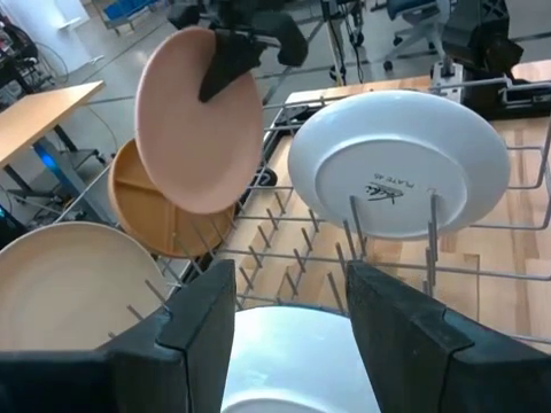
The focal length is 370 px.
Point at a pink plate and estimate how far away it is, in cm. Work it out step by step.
Position in the image: (200, 138)
Edge pixels: (199, 28), (199, 212)
Size in pixels = 212 - 28 = 184 px
True size ≈ 19.5 cm
Distance = focal length * true size / size in pixels = 370 * 19.5 / 184 = 39.2 cm
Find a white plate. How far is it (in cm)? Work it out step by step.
Position in the image: (394, 145)
Edge pixels: (288, 164), (509, 164)
Size in pixels = 509 - 288 = 221 px
True size ≈ 19.1 cm
Distance = focal length * true size / size in pixels = 370 * 19.1 / 221 = 32.0 cm
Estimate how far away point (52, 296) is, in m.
0.373
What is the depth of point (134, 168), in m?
0.479
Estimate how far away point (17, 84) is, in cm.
256.3
